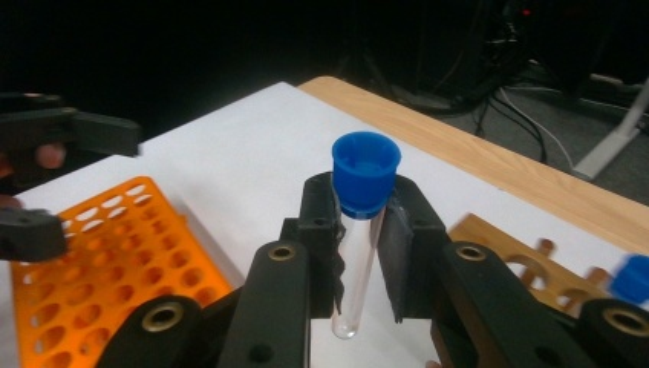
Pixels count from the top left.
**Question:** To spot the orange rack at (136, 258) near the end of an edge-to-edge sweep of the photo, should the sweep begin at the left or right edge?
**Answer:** right

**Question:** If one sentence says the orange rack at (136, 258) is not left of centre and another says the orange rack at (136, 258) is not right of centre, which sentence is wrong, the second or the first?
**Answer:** the first

